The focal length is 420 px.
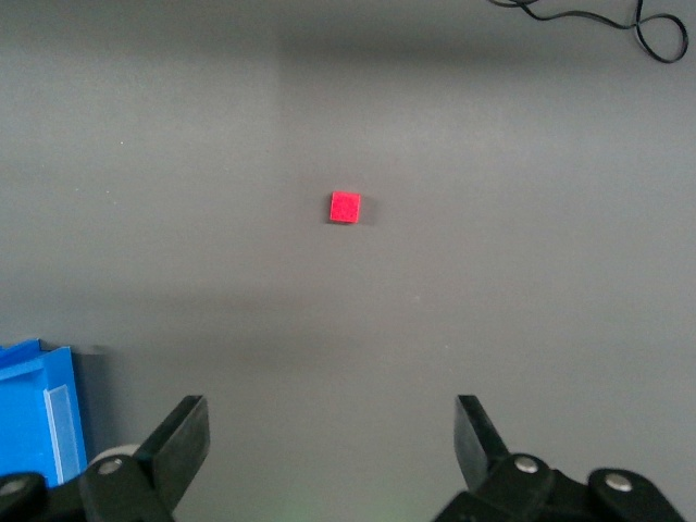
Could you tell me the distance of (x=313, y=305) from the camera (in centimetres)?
60.4

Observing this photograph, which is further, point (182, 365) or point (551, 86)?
point (182, 365)

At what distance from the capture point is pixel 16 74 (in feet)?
1.80

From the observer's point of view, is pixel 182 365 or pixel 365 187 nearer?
pixel 365 187

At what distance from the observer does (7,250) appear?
0.59 meters

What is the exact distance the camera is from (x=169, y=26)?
53.7cm

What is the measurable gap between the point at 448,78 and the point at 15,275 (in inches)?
26.19

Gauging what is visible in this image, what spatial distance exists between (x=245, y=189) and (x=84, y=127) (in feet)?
0.76

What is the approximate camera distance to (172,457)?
0.400 ft

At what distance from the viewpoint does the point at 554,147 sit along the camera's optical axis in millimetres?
559

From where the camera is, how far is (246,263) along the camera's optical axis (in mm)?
593

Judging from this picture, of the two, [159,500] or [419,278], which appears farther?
[419,278]

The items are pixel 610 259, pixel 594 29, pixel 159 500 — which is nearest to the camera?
pixel 159 500

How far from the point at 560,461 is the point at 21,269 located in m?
0.85

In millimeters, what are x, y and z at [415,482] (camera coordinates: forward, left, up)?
(655, -102, -344)

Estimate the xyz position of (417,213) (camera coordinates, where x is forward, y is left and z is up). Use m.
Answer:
(0.578, -0.091, 0.067)

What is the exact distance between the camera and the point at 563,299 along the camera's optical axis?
1.961 feet

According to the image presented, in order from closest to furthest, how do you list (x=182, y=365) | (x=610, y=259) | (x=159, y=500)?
(x=159, y=500)
(x=610, y=259)
(x=182, y=365)

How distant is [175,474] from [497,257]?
21.04 inches

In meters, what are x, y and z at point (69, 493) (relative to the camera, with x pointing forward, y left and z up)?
(0.103, 0.069, -0.057)

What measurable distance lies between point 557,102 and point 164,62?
0.52m

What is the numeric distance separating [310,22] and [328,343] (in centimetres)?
43.2

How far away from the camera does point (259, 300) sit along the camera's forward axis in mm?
604
